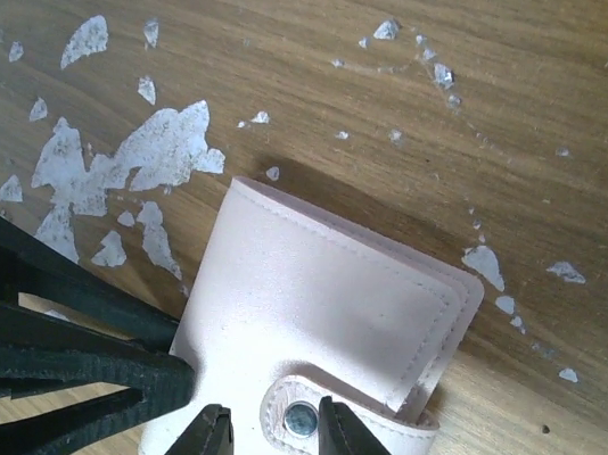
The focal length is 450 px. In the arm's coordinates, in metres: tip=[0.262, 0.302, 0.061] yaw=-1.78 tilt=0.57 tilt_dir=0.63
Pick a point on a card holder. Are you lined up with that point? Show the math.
Card holder: pixel (311, 307)
Where the gripper would land: (321, 385)
Error right in the picture ≈ -0.004 m
Error up in the picture ≈ 0.021 m
Picture right, in the arm's axes = (cos(yaw), sin(yaw)) = (cos(-1.78), sin(-1.78)) = (-0.208, -0.978)
Picture up, in the arm's axes = (-sin(yaw), cos(yaw)) = (0.978, -0.208)
Move = error right × picture right + error up × picture up = -0.004 × (-0.208, -0.978) + 0.021 × (0.978, -0.208) = (0.021, 0.000) m
New position = tip + move = (0.262, 0.302) + (0.021, 0.000) = (0.283, 0.302) m
Length of the move = √(0.021² + 0.000²) = 0.021 m
Lined up (within 0.02 m)? 0.021 ≥ 0.02, so no
